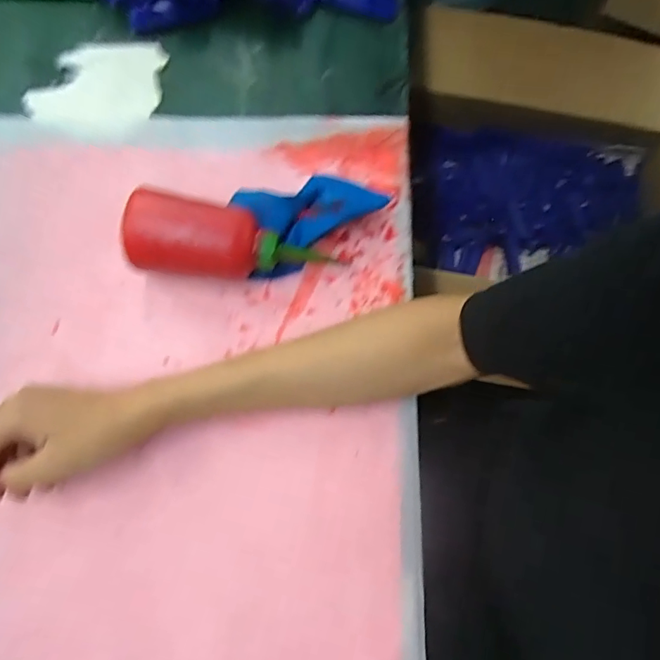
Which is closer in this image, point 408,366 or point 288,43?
point 408,366

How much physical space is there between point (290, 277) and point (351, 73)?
0.694ft

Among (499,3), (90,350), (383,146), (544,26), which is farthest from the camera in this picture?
(499,3)

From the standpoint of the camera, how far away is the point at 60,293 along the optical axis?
0.399 m

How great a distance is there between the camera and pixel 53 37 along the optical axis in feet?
1.538

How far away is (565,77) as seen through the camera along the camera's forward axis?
1009 millimetres

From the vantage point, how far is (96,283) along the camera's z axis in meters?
0.401

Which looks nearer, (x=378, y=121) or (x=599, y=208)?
(x=378, y=121)

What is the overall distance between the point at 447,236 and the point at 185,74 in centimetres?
65.7

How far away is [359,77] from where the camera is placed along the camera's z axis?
1.565 ft

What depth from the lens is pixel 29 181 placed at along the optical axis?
16.80 inches

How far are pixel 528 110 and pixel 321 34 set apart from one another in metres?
0.658

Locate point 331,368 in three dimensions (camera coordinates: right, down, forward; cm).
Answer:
(0.1, 2.9, 34.4)

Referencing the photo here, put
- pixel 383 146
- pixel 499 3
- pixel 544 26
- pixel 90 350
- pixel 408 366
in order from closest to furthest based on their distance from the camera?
pixel 408 366, pixel 90 350, pixel 383 146, pixel 544 26, pixel 499 3

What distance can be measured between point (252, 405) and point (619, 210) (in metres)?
0.975

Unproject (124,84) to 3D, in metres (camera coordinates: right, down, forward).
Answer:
(-0.187, -0.220, 0.456)

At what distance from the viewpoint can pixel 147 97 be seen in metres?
0.453

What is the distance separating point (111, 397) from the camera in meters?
0.334

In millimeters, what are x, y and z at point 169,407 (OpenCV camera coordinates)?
(-115, 56, 339)

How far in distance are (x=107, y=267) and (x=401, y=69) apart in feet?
1.040

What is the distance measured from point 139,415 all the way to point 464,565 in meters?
0.266

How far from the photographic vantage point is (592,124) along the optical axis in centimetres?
101.3

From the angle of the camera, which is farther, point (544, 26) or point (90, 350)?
point (544, 26)
